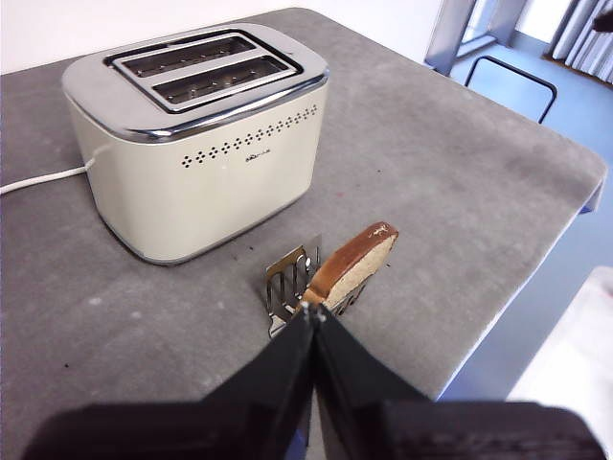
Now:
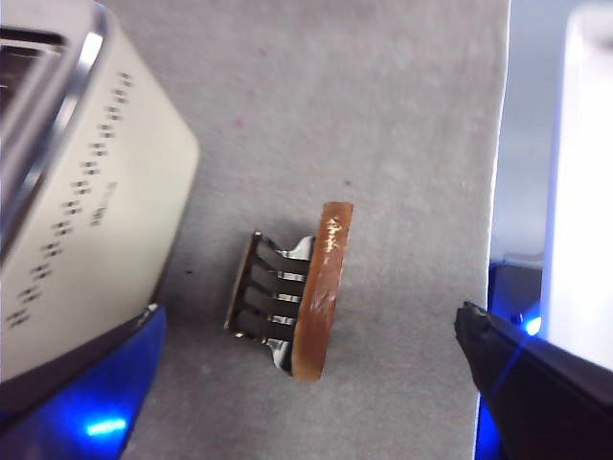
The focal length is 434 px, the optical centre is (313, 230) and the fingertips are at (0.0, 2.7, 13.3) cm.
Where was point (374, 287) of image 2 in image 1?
[366, 331]
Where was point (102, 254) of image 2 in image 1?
[234, 180]
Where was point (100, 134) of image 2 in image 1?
[285, 120]
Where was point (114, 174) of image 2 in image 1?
[272, 146]
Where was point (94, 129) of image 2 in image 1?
[285, 115]
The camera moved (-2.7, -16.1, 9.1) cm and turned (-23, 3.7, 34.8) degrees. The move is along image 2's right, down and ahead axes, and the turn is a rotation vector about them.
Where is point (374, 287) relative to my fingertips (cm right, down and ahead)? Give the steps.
In image 1: (366, 331)
Lens distortion: small
Without the rotation = (366, 331) rotated by (23, -3.7, -34.8) degrees = (335, 125)
Parallax in y = 125 - 287 = -162 px
Pixels from centre = 125 - 230 = -105 px
Depth = (focal length * move down - pixels from centre * move ahead) / parallax = (434 * (-16.1) - (-105) * 9.1) / (-162) = (-6987.4 - (-955.5)) / (-162) = -6031.9 / (-162) = 37.2 cm
Right of the camera = (x - centre x) * depth / focal length = (374 - 313) * 37.2 / 434 = 5.2 cm
Down from the camera = (y - centre y) * depth / focal length = (287 - 230) * 37.2 / 434 = 4.9 cm
Offset = (right, down, depth) - fingertips = (5.2, 4.9, 37.2) - (0.0, 2.7, 13.3) = (5.2, 2.2, 23.9) cm
Would the fingertips close on that exact spot? no
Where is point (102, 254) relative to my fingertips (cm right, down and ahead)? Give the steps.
In image 1: (234, 180)
Lens distortion: small
Without the rotation = (234, 180) rotated by (23, -3.7, -34.8) degrees = (123, 68)
Parallax in y = 68 - 254 = -186 px
Pixels from centre = 68 - 230 = -162 px
Depth = (focal length * move down - pixels from centre * move ahead) / parallax = (434 * (-16.1) - (-162) * 9.1) / (-186) = (-6987.4 - (-1474.2)) / (-186) = -5513.2 / (-186) = 29.6 cm
Right of the camera = (x - centre x) * depth / focal length = (102 - 313) * 29.6 / 434 = -14.4 cm
Down from the camera = (y - centre y) * depth / focal length = (254 - 230) * 29.6 / 434 = 1.6 cm
Offset = (right, down, depth) - fingertips = (-14.4, 1.6, 29.6) - (0.0, 2.7, 13.3) = (-14.4, -1.1, 16.3) cm
Would the fingertips close on that exact spot? no
